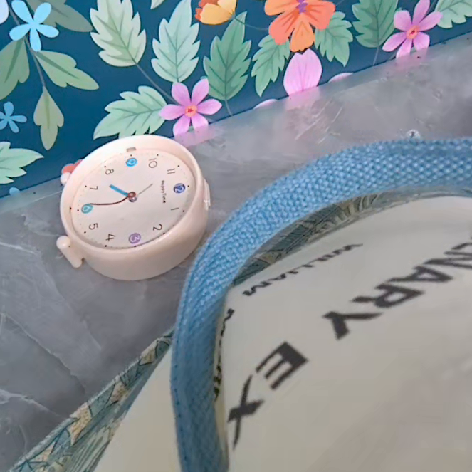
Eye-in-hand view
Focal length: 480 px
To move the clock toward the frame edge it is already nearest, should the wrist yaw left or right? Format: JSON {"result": "right"}
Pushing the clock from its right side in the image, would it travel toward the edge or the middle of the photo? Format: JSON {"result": "the edge"}
